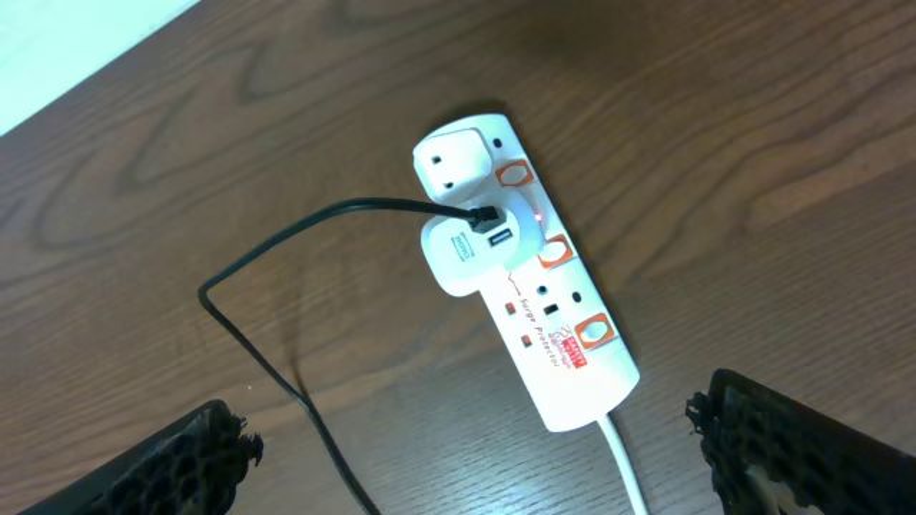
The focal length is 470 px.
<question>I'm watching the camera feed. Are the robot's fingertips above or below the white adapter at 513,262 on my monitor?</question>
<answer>Below</answer>
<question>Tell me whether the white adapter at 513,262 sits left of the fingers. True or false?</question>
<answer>False</answer>
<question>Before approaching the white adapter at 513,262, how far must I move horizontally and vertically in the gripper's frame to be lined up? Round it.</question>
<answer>Right by 0.03 m; down by 0.04 m</answer>
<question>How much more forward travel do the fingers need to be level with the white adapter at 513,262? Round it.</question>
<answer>0.16 m</answer>
